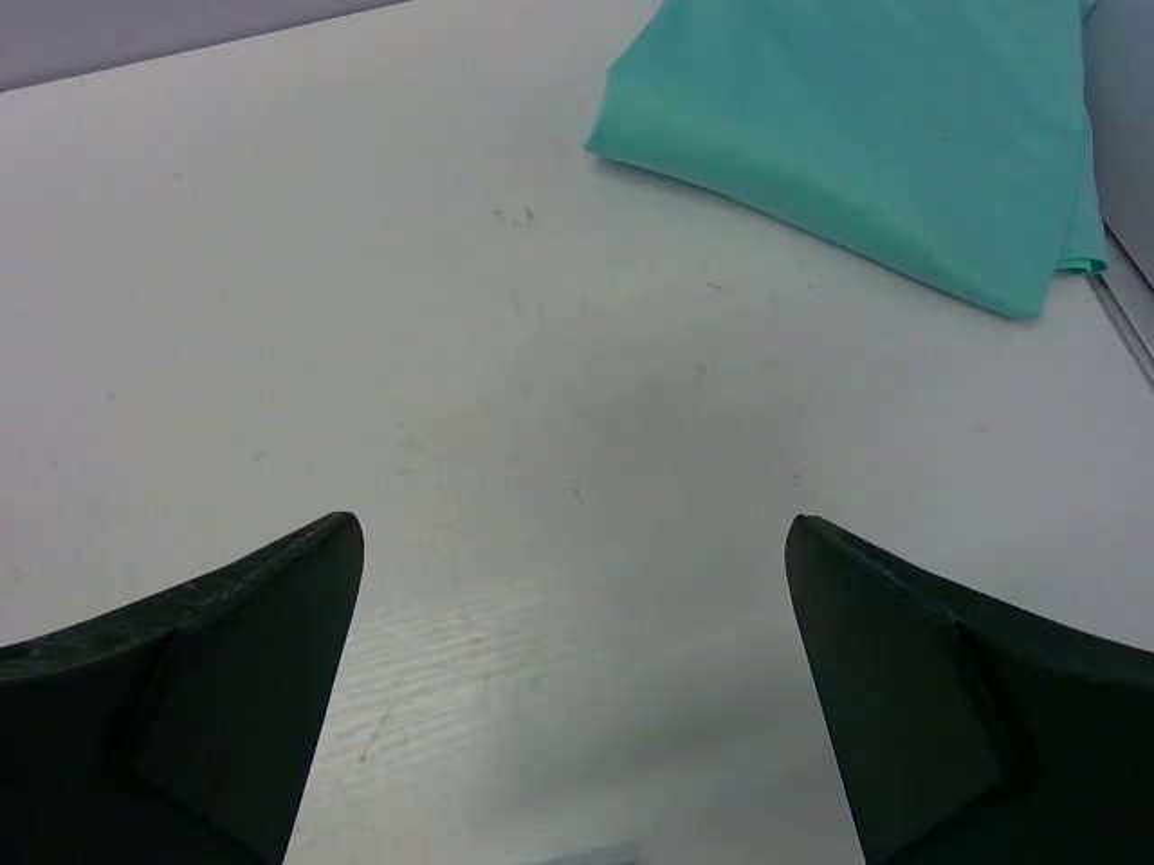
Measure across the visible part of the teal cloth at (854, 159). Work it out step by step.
True size ≈ 25.0 cm
Edges: (613, 159), (1091, 159)
Size in the image = 1091 − 613 = 478 px
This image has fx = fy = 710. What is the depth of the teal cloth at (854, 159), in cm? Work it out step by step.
Depth = focal length × true size / size in the image = 710 × 25.0 / 478 = 37.1 cm
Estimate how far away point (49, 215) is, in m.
0.378
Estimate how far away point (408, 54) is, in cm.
41.2
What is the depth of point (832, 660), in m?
0.120
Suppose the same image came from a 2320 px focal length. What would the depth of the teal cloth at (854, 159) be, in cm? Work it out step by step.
Depth = focal length × true size / size in the image = 2320 × 25.0 / 478 = 121.3 cm
